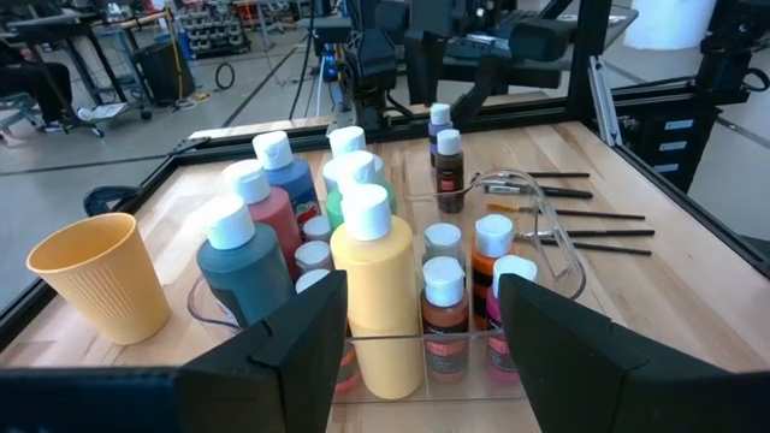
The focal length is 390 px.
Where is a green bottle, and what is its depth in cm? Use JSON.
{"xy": [356, 168], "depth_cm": 25.2}
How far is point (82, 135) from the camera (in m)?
3.585
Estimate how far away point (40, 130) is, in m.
3.680
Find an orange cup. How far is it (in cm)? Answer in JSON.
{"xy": [81, 274], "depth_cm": 30.3}
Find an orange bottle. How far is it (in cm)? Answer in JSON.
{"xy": [493, 244], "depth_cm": 27.9}
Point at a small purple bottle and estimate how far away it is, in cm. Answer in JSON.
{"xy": [286, 168], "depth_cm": 31.4}
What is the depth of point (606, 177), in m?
0.515
